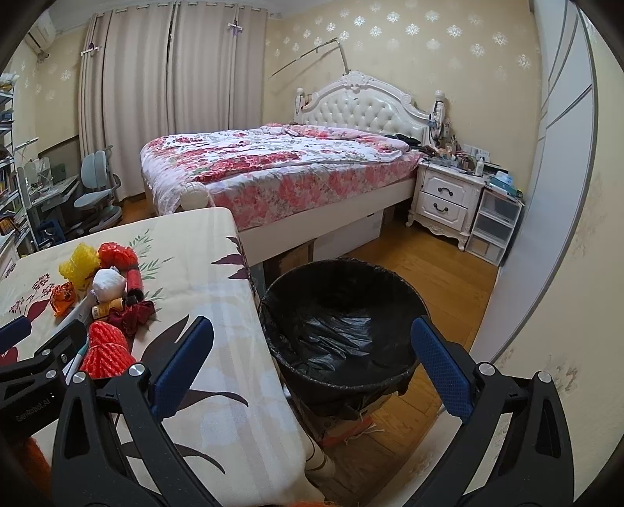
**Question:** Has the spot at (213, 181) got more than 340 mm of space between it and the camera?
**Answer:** yes

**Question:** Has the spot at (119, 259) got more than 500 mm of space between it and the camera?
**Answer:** no

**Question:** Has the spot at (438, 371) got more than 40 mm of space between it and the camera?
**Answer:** yes

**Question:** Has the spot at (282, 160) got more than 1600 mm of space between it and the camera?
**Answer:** no

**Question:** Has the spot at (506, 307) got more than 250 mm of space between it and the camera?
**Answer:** yes

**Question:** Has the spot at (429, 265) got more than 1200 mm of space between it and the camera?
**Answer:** yes

